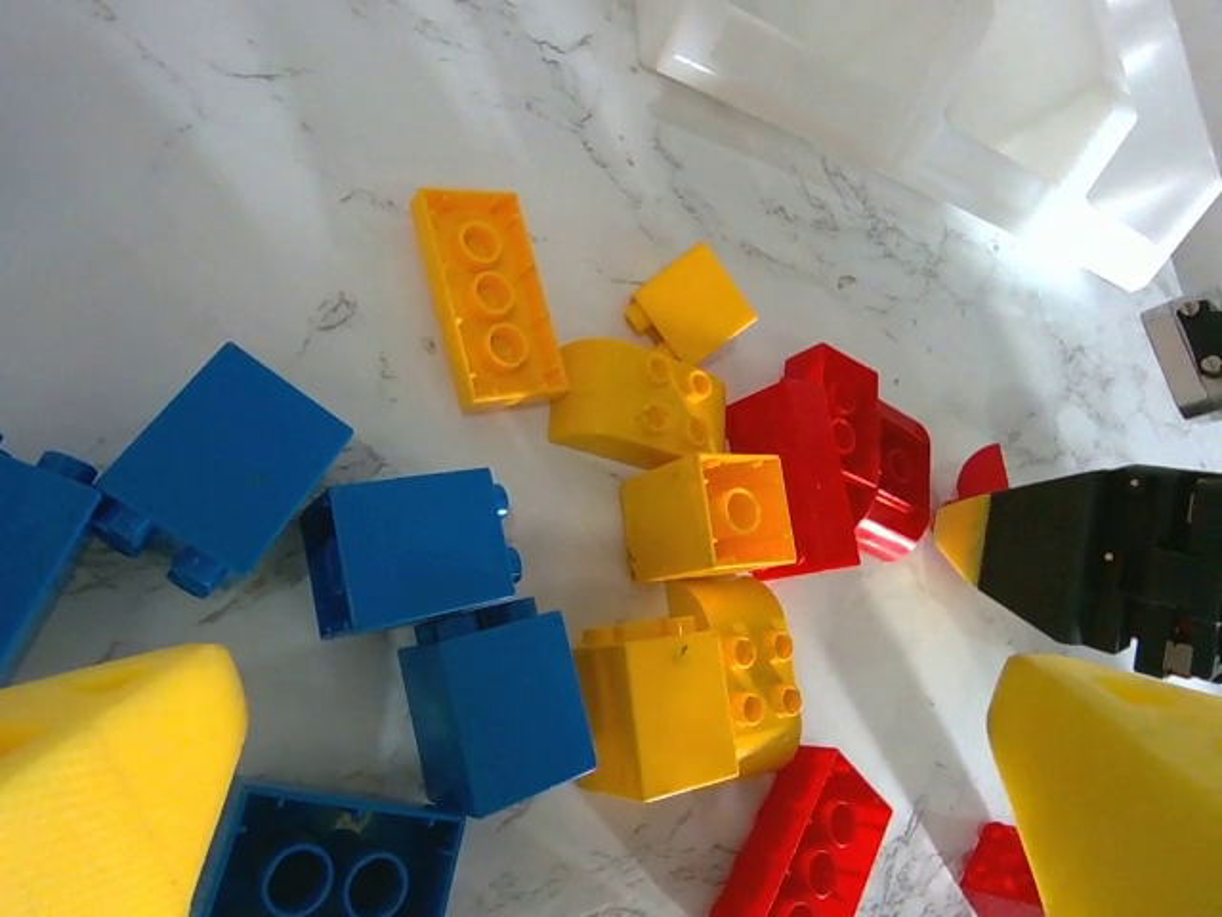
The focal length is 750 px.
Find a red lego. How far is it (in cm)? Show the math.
Pixel: (808, 854)
Endpoints: (755, 824), (866, 879)
Size in the image = √((866 - 755)² + (879 - 824)²) = 124 px
Physical size ≈ 3.7 cm
Distance from the camera = focal length × physical size / size in the image = 750 × 3.7 / 124 = 22.4 cm
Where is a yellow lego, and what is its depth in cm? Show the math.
Pixel: (489, 300)
Endpoints: (462, 189), (516, 404)
Size in the image = √((516 - 462)² + (404 - 189)²) = 222 px
Physical size ≈ 6.5 cm
Distance from the camera = focal length × physical size / size in the image = 750 × 6.5 / 222 = 22.0 cm
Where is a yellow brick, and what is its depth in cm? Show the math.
Pixel: (642, 409)
Endpoints: (624, 463), (655, 352)
Size in the image = √((655 - 624)² + (463 - 352)²) = 115 px
Physical size ≈ 3.5 cm
Distance from the camera = focal length × physical size / size in the image = 750 × 3.5 / 115 = 22.8 cm
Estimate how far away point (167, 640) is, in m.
0.162
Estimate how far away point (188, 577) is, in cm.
14.6
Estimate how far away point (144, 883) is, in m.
0.075
